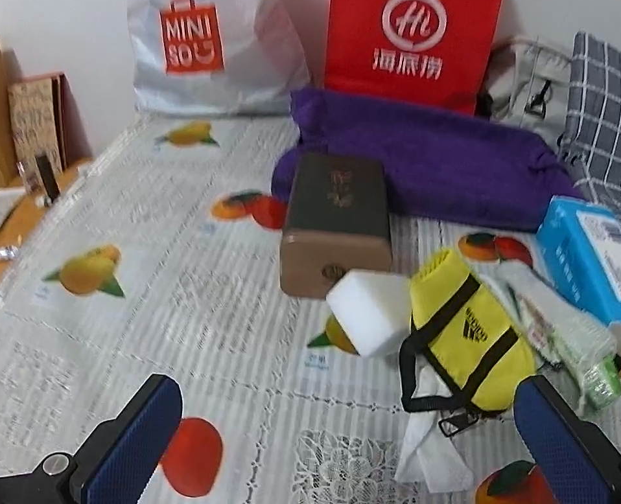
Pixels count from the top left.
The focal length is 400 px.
Find the distance between the soft blue tissue pack at x=602, y=262 and the camera. [centimeters] -> Roughly 28.1 centimetres.
Can you tell how far the white foam block at x=367, y=311 is from the camera in centimeters? -> Roughly 23.4 centimetres.
Where along the depth axis is the point at x=321, y=309, counting from the camera in centimeters? -> Depth: 31.1 centimetres.
Say whether the point at x=146, y=92 sits closer to the lens than the point at x=275, y=239 does. Reply YES or NO. -> NO
So how far away from us is the point at x=177, y=252 in this picture in centimeters? -> Close to 34.5 centimetres.
Is the point at x=47, y=149 farther from the camera than the point at x=363, y=298, or is it the other way around? -> The point at x=47, y=149 is the farther one.
